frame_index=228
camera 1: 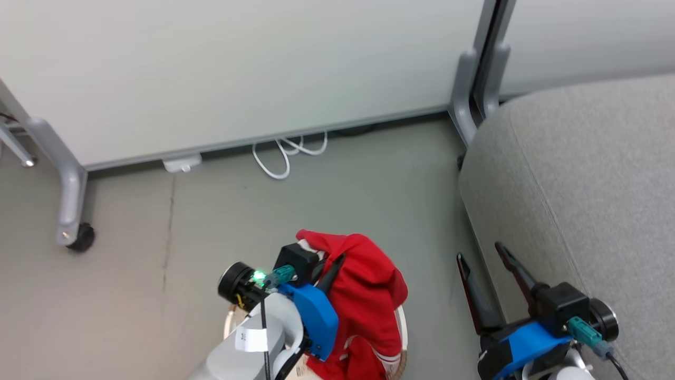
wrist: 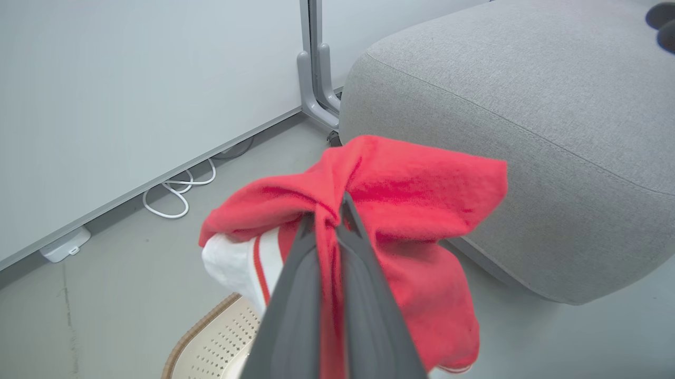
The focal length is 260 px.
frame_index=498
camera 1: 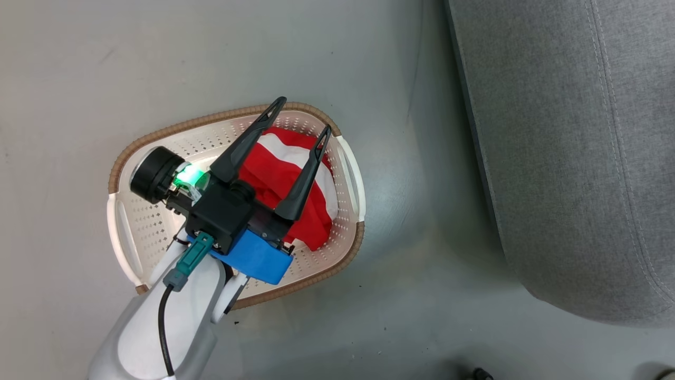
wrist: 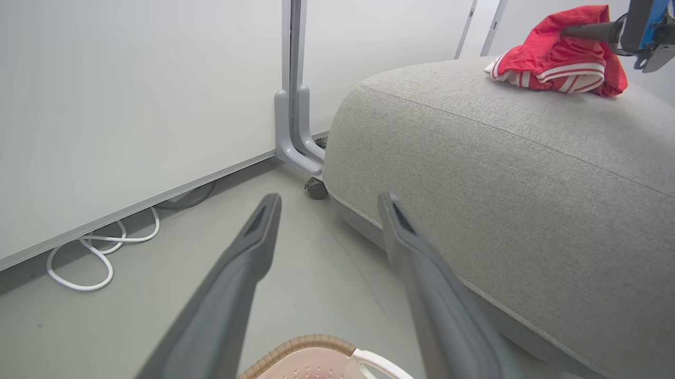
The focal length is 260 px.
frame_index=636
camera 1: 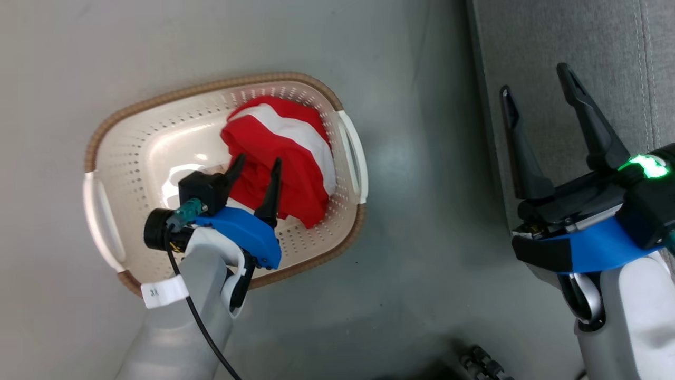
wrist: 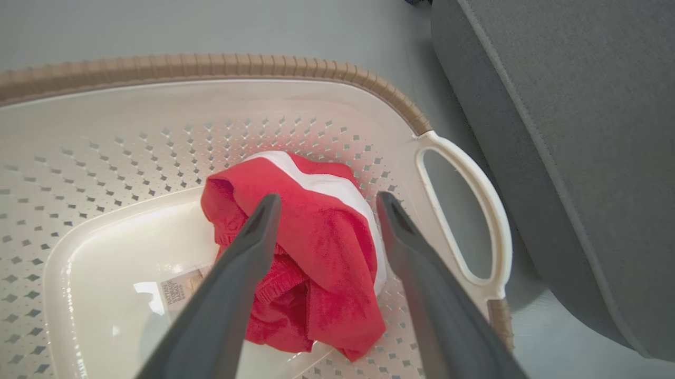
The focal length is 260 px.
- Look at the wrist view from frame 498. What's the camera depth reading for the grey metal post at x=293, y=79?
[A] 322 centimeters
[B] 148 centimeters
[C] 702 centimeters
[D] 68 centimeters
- D
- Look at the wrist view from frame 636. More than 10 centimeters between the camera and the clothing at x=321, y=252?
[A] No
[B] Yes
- B
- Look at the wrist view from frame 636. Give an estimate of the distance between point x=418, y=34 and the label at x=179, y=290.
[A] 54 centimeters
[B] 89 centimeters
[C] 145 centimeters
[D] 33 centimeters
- A
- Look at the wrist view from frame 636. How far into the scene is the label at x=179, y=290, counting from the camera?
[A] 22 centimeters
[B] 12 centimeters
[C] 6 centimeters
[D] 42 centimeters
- A
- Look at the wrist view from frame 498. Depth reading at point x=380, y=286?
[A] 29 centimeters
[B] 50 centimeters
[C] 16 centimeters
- B
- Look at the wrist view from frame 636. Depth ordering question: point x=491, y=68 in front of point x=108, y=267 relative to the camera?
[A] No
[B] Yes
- A
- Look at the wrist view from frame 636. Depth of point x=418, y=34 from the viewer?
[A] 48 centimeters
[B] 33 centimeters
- A
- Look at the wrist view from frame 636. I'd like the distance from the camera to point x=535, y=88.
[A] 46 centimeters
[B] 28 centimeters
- B
